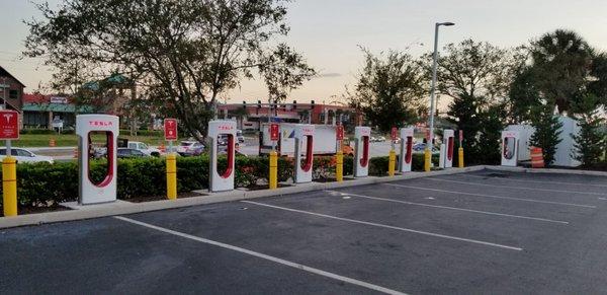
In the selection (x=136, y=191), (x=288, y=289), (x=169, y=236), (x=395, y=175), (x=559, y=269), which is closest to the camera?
(x=288, y=289)

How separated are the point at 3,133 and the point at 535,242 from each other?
9.11 m

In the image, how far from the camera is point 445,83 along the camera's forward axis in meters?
38.8

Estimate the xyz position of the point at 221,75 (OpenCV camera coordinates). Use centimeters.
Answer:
(-270, -236, 1656)

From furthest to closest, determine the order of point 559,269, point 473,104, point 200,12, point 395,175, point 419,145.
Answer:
point 419,145
point 473,104
point 395,175
point 200,12
point 559,269

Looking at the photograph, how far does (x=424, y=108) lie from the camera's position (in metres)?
30.2

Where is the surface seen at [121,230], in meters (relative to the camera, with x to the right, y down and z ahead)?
(-3.00, 1.37, 8.35)

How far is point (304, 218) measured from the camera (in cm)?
1001

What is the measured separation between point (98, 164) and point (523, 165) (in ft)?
69.7

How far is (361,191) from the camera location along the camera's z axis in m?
14.9

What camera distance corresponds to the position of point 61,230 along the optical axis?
8.24 metres

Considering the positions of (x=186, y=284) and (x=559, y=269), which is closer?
(x=186, y=284)

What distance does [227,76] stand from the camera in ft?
55.0

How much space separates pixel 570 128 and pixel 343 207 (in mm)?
19146

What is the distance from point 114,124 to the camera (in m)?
10.4

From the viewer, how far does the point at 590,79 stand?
3981cm

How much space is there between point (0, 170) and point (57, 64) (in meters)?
5.61

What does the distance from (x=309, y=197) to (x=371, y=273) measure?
6.86 metres

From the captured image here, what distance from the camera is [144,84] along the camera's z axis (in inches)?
631

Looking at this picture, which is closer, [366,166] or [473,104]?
[366,166]

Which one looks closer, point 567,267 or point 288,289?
point 288,289

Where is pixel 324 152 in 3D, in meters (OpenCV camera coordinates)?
(1.51, 0.37, 36.75)

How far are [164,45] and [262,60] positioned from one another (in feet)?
10.4
